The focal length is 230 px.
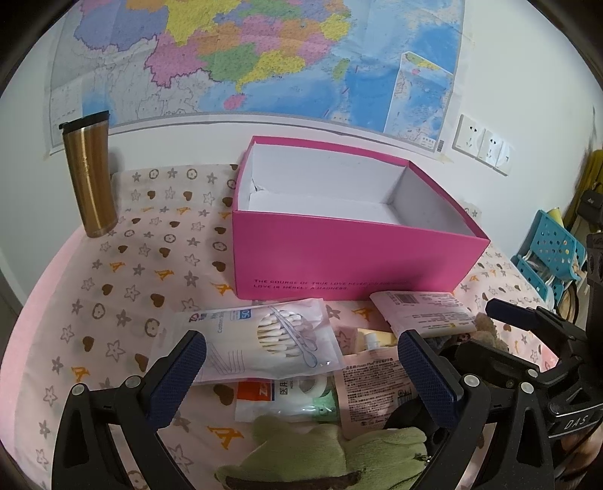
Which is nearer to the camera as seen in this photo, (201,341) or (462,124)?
(201,341)

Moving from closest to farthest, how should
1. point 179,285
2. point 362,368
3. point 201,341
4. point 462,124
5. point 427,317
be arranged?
1. point 201,341
2. point 362,368
3. point 427,317
4. point 179,285
5. point 462,124

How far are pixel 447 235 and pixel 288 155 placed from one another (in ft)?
0.91

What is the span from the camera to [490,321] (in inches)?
6.28

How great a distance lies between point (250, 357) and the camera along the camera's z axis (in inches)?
6.52

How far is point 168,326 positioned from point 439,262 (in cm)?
29.1

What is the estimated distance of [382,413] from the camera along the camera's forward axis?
0.14 metres

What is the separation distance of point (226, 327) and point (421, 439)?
170 millimetres

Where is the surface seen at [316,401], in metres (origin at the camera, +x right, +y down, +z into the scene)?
(0.011, 0.105, 0.155)

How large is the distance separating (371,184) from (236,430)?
42.8 cm

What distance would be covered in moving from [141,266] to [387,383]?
29.5cm

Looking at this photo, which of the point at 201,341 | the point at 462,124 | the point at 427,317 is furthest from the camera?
the point at 462,124

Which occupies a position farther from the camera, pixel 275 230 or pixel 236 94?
pixel 236 94

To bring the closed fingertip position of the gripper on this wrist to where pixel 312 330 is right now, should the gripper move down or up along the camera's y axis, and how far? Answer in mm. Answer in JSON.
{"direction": "down", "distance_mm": 22}

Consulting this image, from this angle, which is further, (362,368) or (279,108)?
(279,108)

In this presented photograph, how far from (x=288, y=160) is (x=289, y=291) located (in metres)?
0.24

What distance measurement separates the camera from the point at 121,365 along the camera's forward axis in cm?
14.7

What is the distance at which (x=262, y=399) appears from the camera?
0.15 metres

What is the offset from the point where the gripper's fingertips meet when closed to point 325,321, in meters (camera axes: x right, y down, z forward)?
(0.021, 0.017, 0.072)

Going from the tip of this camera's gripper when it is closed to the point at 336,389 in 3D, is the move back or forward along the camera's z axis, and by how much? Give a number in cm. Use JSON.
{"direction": "forward", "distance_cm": 2.9}

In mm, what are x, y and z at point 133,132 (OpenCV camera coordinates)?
(-322, -251, 303)

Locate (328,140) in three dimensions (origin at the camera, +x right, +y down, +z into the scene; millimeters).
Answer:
(47, -224, 377)

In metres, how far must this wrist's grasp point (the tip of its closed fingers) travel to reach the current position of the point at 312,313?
0.08

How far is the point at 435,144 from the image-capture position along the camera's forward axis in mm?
383

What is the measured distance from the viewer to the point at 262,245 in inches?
7.33

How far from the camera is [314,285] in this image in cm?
22.9

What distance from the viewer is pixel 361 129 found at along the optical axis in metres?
0.36
